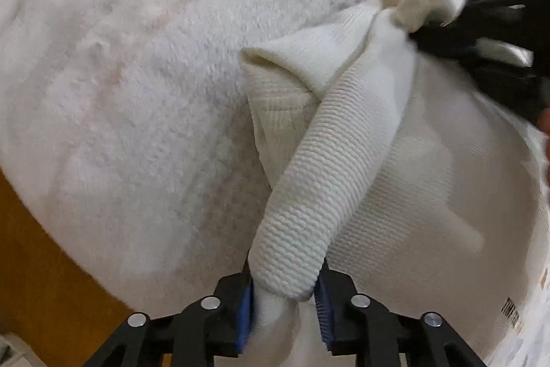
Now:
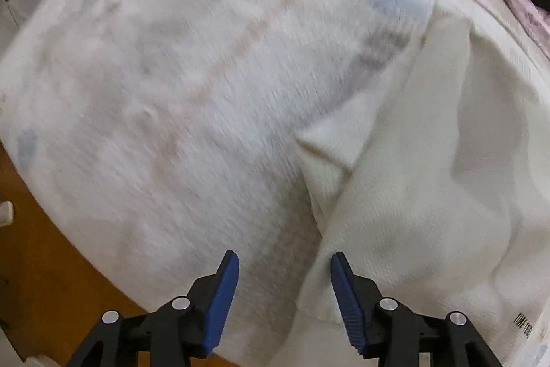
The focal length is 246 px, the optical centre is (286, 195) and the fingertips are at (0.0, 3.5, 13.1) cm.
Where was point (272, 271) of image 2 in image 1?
[206, 212]
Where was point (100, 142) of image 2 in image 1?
[52, 77]
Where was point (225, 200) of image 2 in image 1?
[160, 127]
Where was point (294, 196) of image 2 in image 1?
[237, 123]
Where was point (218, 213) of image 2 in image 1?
[151, 141]
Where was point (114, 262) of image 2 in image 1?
[45, 204]
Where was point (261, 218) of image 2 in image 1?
[196, 148]
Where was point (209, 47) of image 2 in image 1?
out of view
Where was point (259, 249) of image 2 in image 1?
[192, 184]
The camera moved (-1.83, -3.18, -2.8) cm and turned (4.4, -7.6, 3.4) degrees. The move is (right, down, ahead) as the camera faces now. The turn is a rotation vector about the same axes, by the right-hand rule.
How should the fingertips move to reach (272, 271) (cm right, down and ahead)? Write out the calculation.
In image 1: (206, 212)
Lens distortion: small
Without the rotation = (206, 212) rotated by (-4.4, 7.6, -3.4) degrees = (242, 234)
Disparity in y = 234 - 271 = -37 px
Pixels from centre = 234 - 195 = 39 px
Depth = (focal length × move down - pixels from centre × move ahead) / disparity = (246 × (-3.18) - 39 × (-2.8)) / (-37) = (-782.28 - (-109.2)) / (-37) = -673.08 / (-37) = 18.2 cm
Right of the camera ≈ -1.0 cm
Down from the camera ≈ 5.8 cm
From the fingertips = (right, down, depth) - fingertips = (-1.0, 5.8, 18.2) - (0.0, 3.5, 13.1) = (-1.0, 2.3, 5.1) cm
Between the fingers? no
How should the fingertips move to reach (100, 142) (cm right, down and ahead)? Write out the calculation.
In image 1: (52, 77)
Lens distortion: too large to triangulate
Depth by eye ≈ 18.6 cm
Right of the camera ≈ -18.2 cm
Down from the camera ≈ -5.2 cm
From the fingertips = (right, down, depth) - fingertips = (-18.2, -5.2, 18.6) - (0.0, 3.5, 13.1) = (-18.2, -8.7, 5.5) cm
Between the fingers? no
